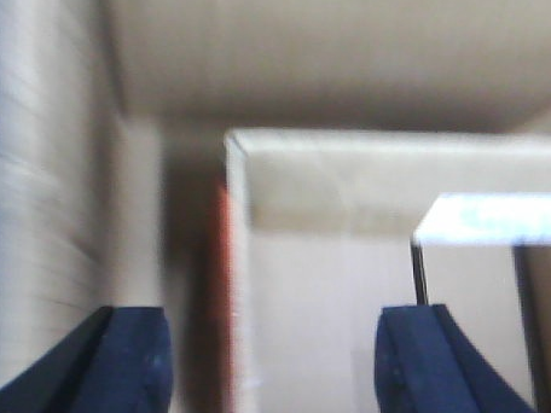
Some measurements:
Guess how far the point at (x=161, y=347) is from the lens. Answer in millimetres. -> Approximately 95 millimetres.
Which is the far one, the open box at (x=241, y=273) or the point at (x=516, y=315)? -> The point at (x=516, y=315).
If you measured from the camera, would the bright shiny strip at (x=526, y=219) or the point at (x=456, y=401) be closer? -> The point at (x=456, y=401).
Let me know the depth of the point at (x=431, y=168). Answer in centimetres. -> Approximately 23.4 centimetres.
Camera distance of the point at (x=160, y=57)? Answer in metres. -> Approximately 0.264 metres.
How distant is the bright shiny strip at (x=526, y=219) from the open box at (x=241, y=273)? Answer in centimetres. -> Approximately 17.1 centimetres.
